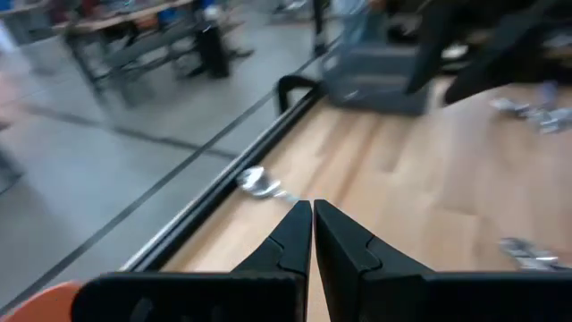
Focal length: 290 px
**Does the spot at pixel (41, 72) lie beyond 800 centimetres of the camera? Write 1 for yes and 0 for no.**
0

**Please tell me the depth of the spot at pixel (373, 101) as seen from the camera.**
Roughly 0.497 metres

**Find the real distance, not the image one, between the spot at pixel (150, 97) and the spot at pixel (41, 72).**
Roughly 2.011 metres

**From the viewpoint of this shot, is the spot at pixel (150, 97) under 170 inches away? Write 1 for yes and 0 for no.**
1

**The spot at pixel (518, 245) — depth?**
Roughly 0.265 metres

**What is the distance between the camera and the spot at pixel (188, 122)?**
Roughly 2.700 metres

